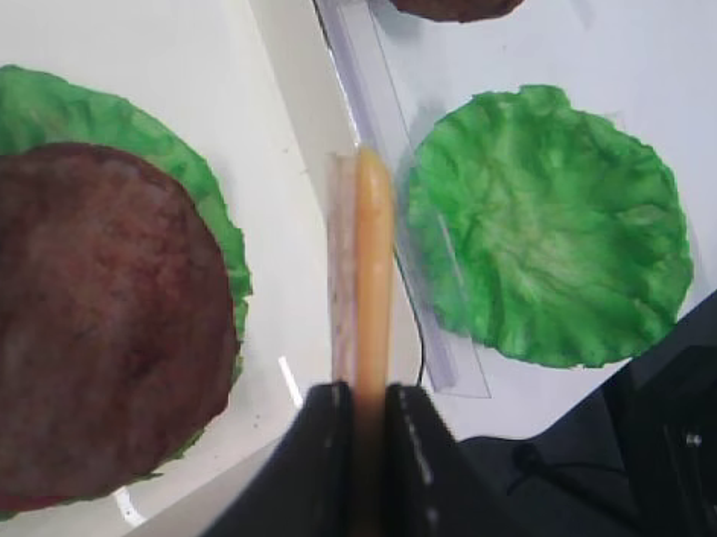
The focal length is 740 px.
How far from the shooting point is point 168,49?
0.25 m

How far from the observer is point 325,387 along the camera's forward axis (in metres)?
0.12

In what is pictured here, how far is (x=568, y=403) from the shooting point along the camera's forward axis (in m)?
0.38

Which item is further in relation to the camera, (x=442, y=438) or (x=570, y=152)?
(x=570, y=152)

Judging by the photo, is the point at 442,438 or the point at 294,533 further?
the point at 442,438

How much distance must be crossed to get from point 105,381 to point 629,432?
0.34m

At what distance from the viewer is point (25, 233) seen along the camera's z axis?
0.18m

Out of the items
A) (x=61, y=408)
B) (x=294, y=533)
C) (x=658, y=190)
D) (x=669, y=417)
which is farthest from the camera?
(x=669, y=417)

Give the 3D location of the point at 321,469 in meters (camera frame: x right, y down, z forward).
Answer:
(-0.004, 0.024, 0.090)

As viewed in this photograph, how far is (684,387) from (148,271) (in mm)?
349

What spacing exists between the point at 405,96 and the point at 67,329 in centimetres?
18.7

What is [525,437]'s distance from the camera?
36.2cm

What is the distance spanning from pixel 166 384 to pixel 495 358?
0.19 meters

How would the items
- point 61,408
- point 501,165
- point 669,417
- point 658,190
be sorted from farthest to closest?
point 669,417
point 501,165
point 658,190
point 61,408

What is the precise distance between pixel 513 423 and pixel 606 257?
11.2 cm

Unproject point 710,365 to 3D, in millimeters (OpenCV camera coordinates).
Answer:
(213, 59, 456)

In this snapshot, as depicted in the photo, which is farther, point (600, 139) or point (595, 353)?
point (595, 353)

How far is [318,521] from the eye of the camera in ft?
0.26

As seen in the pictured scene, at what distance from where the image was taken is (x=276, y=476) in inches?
3.49

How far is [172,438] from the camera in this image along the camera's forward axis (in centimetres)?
20.4

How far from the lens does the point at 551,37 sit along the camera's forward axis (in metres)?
0.38

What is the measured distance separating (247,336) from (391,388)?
0.518ft

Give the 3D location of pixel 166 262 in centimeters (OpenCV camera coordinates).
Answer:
(-5.2, -0.2, 20.4)
